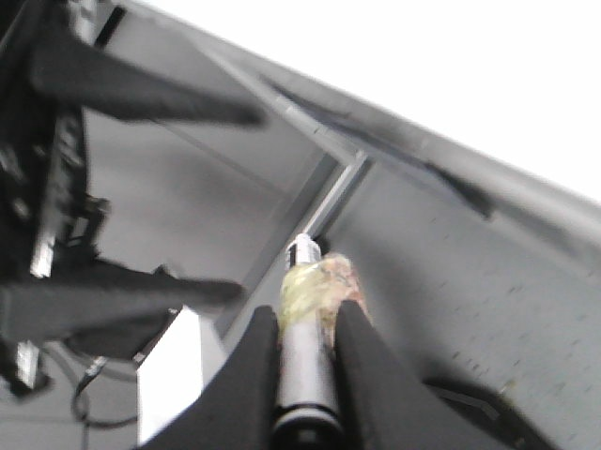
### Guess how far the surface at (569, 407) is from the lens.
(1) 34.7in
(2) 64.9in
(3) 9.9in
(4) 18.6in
1

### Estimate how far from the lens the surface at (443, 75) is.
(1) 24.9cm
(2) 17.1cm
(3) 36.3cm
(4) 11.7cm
1

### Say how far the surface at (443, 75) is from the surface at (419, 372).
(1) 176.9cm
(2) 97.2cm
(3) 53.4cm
2

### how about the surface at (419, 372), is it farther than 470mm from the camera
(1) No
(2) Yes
2

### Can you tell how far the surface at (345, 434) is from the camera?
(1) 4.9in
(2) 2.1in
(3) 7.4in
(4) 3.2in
4

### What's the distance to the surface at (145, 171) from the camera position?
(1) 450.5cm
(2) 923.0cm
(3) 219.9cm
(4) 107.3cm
4

